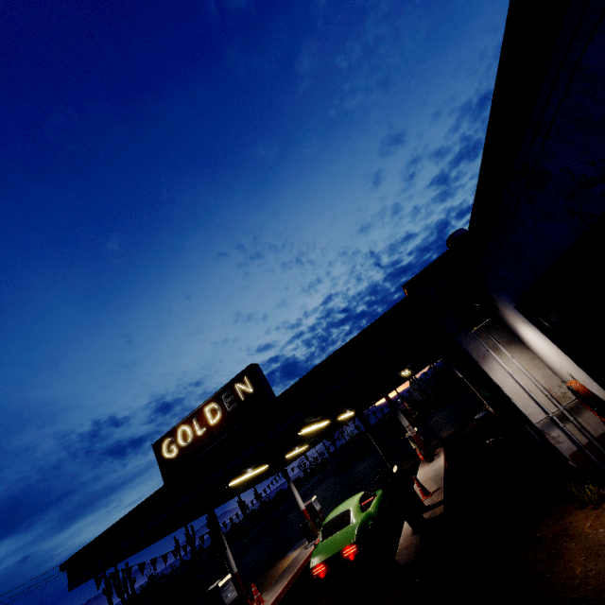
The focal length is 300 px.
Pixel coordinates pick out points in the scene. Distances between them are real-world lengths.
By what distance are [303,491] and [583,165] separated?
59.2 meters

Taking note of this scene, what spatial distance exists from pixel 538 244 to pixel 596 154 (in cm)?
142

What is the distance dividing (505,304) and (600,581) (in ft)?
12.4

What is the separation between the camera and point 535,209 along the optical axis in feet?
9.31

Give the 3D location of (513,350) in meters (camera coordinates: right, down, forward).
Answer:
(4.23, 0.96, 6.06)

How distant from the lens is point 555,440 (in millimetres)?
5496

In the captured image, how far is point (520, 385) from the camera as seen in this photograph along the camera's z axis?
232 inches

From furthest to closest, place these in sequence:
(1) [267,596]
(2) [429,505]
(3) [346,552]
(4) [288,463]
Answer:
(4) [288,463] → (1) [267,596] → (2) [429,505] → (3) [346,552]

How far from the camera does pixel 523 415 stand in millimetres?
6023

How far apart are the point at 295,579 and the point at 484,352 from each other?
1245 cm

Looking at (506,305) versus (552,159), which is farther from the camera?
(506,305)

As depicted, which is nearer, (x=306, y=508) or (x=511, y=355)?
(x=511, y=355)

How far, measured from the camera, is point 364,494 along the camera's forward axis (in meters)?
11.1

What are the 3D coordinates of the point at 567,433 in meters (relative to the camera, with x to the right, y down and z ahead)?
(4.70, 2.32, 5.36)

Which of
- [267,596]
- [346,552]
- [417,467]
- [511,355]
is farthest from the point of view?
[417,467]

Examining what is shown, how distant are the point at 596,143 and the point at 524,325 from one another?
4.16m

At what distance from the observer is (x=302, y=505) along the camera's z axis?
54.8 ft

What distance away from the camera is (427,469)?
45.8 ft

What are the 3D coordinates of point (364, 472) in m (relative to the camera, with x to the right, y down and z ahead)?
(5.68, 15.56, 27.73)

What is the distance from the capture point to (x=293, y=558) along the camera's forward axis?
14805 mm

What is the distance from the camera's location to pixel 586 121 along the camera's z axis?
6.09ft

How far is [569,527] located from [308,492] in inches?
1668

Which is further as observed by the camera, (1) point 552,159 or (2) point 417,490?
(2) point 417,490
